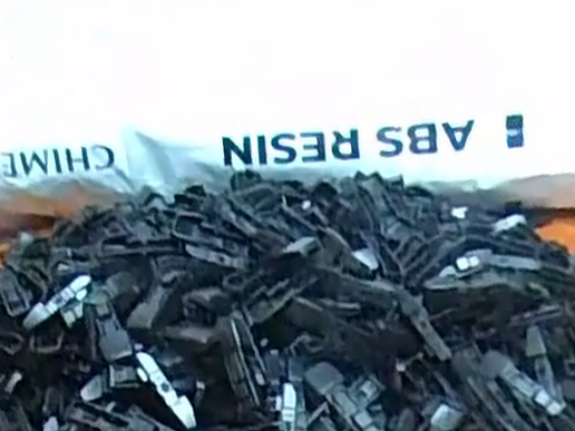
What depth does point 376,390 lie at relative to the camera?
48.1cm

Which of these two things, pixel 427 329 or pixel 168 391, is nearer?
pixel 168 391

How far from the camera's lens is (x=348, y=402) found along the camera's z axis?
45.3cm

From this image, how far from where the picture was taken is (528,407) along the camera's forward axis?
499mm

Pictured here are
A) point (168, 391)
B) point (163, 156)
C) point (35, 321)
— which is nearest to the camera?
point (168, 391)

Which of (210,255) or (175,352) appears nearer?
(175,352)

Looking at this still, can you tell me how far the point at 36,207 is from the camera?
0.82 metres

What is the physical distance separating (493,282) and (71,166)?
39.6 cm

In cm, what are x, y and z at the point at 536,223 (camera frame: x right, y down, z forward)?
(21.7, 0.7, 80.2)

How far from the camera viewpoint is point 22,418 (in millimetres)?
508

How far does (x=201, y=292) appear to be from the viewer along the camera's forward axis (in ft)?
1.66

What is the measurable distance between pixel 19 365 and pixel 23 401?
0.069 ft

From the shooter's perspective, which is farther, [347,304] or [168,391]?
[347,304]

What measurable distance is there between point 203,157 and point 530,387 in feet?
1.23

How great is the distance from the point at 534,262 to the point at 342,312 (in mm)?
153

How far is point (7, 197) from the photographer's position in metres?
0.80

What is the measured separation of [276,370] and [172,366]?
0.191 feet

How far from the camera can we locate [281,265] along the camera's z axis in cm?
53.8

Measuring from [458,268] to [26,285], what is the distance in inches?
10.73

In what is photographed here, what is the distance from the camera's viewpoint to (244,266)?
1.816 ft

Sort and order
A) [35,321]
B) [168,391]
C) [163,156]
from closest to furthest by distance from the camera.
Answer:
1. [168,391]
2. [35,321]
3. [163,156]

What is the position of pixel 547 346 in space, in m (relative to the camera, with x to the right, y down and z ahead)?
(0.151, 0.077, 0.536)

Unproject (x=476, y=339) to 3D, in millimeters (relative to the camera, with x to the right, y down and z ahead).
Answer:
(112, 74, 545)
